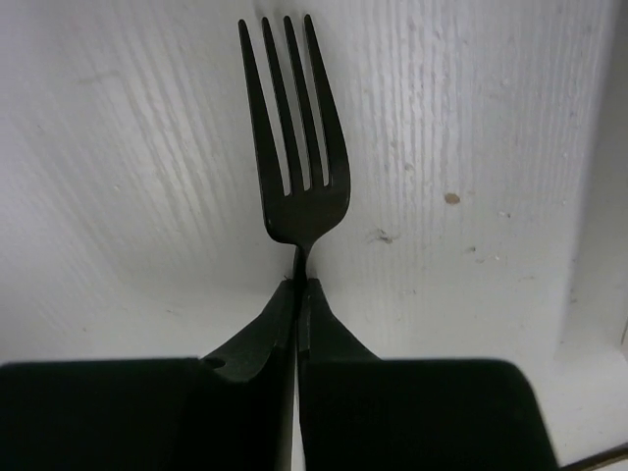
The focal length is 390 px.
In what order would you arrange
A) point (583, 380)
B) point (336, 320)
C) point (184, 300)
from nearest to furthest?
1. point (336, 320)
2. point (184, 300)
3. point (583, 380)

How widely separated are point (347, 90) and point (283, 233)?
0.151ft

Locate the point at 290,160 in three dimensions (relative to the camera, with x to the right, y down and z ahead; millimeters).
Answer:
(-7, -23, 113)

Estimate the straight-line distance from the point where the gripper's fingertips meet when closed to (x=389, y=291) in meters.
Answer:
0.04

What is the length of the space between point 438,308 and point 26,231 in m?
0.16

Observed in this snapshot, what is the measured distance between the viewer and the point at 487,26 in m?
0.10

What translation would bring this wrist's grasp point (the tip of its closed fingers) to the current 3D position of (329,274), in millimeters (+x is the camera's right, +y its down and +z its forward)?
(10, -6, -1)

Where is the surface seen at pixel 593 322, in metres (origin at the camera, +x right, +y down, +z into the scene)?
(0.121, 0.037, 0.166)

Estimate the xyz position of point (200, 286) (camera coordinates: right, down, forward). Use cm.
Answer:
(-4.4, 1.8, 15.0)

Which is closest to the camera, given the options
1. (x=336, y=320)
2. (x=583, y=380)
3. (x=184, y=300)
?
(x=336, y=320)

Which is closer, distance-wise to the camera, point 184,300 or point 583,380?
point 184,300

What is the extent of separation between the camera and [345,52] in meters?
0.10

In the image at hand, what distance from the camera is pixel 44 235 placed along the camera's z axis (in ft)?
0.44

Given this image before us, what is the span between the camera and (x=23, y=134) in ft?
0.38

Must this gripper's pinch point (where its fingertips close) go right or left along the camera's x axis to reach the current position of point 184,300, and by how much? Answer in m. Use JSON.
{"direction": "left", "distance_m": 0.047}

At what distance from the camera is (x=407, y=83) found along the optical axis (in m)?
0.11

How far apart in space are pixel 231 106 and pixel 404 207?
6.5 cm

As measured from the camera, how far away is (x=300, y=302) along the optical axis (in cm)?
12.2

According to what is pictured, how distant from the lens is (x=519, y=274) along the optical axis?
150 mm

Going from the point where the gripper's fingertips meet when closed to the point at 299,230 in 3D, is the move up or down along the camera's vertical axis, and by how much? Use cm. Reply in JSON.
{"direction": "up", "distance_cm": 2.2}

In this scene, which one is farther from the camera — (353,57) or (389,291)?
(389,291)

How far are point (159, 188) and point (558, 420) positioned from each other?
0.759 feet

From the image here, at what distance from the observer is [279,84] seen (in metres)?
0.10

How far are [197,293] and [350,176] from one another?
76mm

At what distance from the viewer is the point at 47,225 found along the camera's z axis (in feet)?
0.44

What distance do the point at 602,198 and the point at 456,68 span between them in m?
0.07

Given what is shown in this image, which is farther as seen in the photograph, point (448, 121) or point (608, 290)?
point (608, 290)
